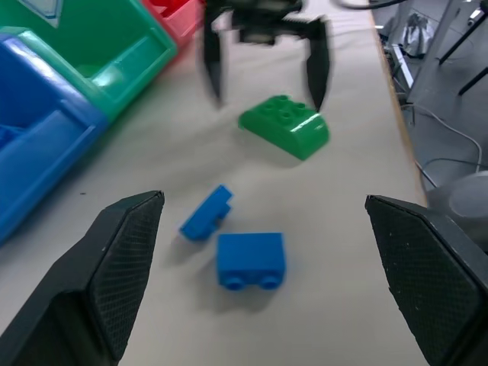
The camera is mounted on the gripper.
I'm about to grab the block near (249, 258). How wide is it? I need it in cm.
Answer:
My estimate is 3.0 cm.
